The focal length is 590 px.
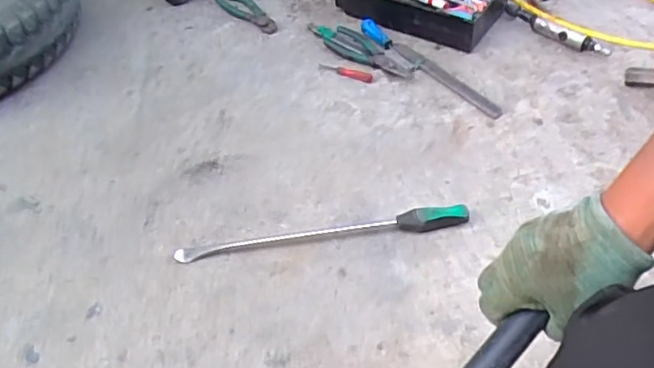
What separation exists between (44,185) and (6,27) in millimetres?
260

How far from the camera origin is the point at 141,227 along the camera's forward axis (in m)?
0.772

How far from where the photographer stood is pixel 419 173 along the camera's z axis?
835 millimetres

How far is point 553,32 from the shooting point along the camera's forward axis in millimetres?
1037

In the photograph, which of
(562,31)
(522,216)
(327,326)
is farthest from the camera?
(562,31)

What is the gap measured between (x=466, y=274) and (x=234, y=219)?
0.308 m

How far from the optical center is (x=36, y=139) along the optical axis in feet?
2.862

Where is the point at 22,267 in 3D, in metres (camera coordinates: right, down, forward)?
(-0.380, 0.105, 0.734)

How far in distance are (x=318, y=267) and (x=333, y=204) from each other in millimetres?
96

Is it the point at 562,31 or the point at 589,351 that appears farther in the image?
the point at 562,31

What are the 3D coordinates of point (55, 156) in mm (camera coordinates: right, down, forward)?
(-396, -40, 856)

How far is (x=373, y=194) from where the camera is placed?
2.643 feet

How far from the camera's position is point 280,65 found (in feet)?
3.322

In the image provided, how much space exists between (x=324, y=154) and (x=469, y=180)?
21.3 cm

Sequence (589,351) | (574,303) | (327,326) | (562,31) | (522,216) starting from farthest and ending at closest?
(562,31), (522,216), (327,326), (574,303), (589,351)

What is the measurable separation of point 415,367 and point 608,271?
0.286m

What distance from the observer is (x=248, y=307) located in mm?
685

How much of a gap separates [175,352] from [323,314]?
171 mm

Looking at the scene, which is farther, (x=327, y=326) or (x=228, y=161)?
(x=228, y=161)

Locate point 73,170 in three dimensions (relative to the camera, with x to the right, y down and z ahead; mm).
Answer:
(-367, -19, 848)

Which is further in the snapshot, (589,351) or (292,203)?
(292,203)

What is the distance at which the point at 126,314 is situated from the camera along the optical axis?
0.690 meters

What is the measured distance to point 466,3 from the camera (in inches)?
41.57
